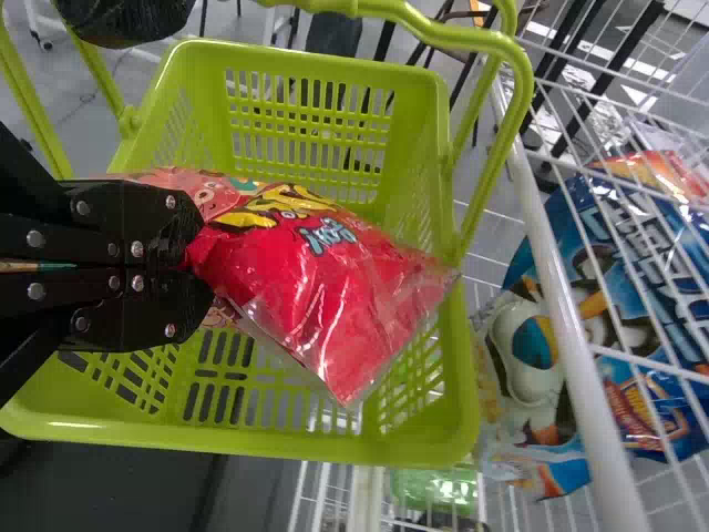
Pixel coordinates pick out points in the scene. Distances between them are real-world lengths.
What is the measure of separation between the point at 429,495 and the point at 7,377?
640mm

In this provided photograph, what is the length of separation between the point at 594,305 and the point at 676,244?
0.076 m

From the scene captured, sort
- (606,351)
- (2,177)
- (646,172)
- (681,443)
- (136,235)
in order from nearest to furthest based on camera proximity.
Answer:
(2,177)
(136,235)
(606,351)
(681,443)
(646,172)

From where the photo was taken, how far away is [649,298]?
329 millimetres

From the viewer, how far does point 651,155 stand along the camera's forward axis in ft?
1.369

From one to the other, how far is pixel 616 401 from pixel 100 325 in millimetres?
336

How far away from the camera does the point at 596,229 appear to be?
15.22 inches

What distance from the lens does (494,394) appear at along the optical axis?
16.29 inches

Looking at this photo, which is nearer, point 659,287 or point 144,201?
point 144,201

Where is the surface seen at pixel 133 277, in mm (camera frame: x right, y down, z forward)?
(-67, 4, 128)

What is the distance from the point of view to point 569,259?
1.318 feet

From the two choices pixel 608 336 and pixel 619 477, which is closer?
pixel 619 477

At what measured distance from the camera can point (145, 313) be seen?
0.136 metres

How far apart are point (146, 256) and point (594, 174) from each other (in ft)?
1.317

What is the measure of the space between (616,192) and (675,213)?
0.049 metres

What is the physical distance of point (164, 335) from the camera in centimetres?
14.6

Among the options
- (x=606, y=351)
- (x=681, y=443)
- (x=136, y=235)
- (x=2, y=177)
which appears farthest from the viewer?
(x=681, y=443)

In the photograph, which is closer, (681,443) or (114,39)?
(114,39)

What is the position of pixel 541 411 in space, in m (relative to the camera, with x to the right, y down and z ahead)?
(0.152, 0.125, 0.365)

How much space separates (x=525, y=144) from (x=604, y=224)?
95.48 inches

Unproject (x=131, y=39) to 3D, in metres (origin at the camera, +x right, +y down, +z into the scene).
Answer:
(-0.101, -0.099, 0.191)

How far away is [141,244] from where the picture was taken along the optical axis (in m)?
0.131

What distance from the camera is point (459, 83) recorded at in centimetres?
161.0
